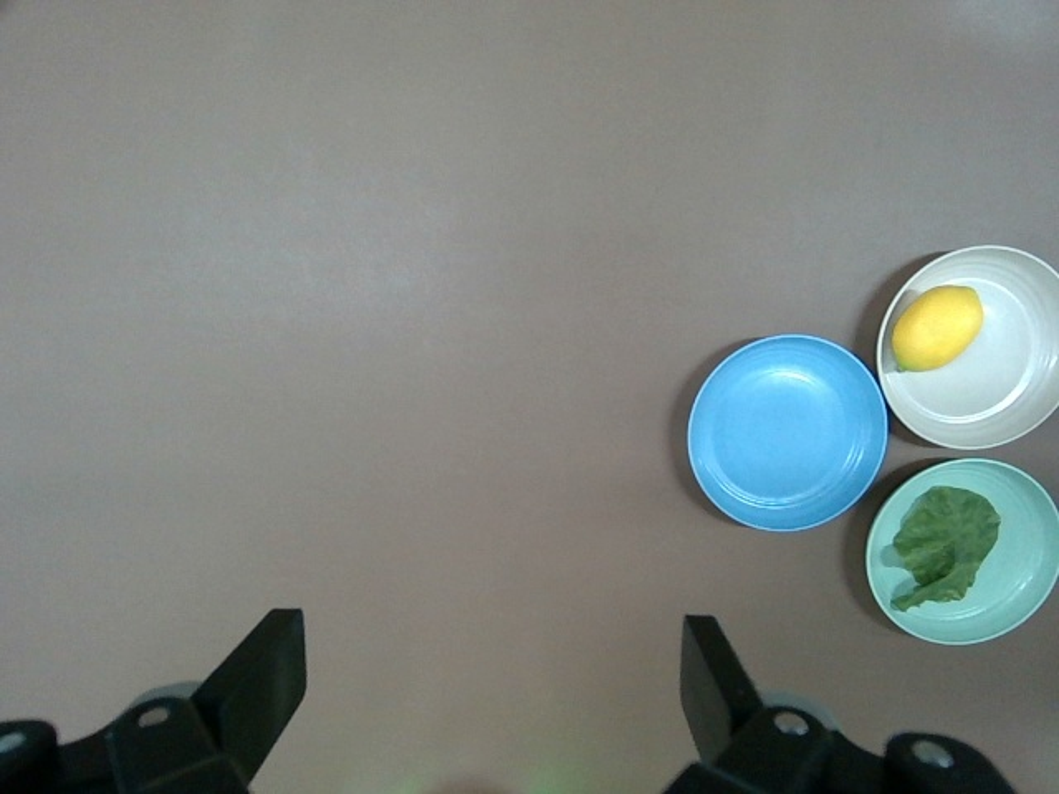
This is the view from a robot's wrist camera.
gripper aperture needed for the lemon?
Looks like 6.2 cm.

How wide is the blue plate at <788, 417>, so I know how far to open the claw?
Something like 19.3 cm.

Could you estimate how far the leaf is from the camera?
65.1 cm.

